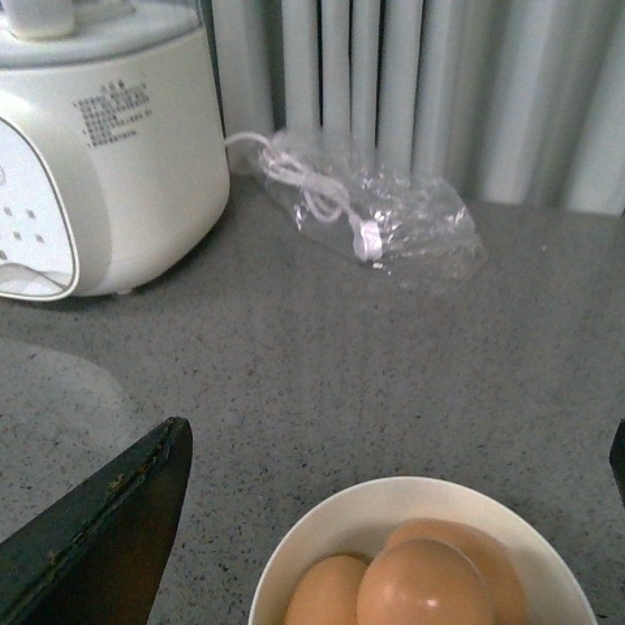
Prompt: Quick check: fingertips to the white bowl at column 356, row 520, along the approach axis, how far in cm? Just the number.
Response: 6.5

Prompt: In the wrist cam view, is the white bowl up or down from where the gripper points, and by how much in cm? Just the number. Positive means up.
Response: -10.6

